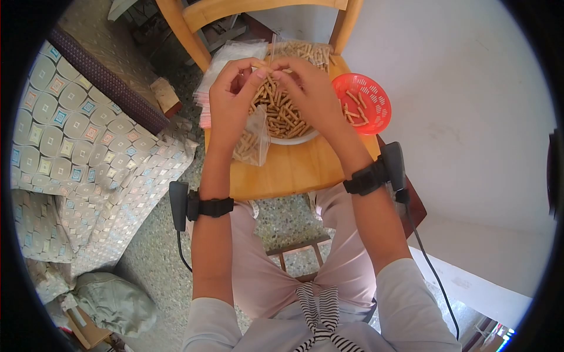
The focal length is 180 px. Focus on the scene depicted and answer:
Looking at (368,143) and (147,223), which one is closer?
(368,143)

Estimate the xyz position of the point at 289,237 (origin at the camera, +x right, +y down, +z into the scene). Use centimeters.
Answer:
(1.4, 29.5, 81.5)

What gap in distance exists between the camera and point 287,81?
0.753 ft

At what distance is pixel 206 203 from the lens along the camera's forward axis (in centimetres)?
23.4

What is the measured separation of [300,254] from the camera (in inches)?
31.80

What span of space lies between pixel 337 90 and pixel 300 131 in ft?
0.484

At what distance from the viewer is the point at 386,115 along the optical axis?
1.234 feet

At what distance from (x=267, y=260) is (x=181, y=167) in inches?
23.14

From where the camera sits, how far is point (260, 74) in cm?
21.1

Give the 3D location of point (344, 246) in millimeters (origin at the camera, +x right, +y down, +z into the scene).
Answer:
(116, 144, 331)

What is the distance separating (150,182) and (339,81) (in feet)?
2.487

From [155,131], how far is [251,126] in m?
0.312

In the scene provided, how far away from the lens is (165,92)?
40.1 centimetres

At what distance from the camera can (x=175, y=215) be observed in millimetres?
219

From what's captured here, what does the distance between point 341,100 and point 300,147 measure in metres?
0.166

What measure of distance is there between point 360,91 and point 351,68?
328mm

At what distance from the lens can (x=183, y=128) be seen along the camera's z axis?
698 millimetres

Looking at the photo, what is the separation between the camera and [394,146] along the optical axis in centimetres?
22.6

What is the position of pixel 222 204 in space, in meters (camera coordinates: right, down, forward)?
(-0.095, 0.043, 0.252)
